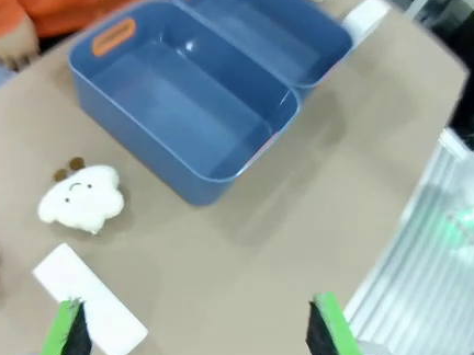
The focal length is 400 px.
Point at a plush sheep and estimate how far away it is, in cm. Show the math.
Position in the image: (83, 199)
Opposite edges: (52, 188), (123, 205)
Size in the image = √((123 - 52)² + (205 - 188)²) = 73 px
Physical size ≈ 9.1 cm
Distance = focal length · physical size / size in the image = 400 · 9.1 / 73 = 49.9 cm
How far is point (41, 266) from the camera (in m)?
0.397
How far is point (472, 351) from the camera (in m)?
0.681
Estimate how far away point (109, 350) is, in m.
0.384
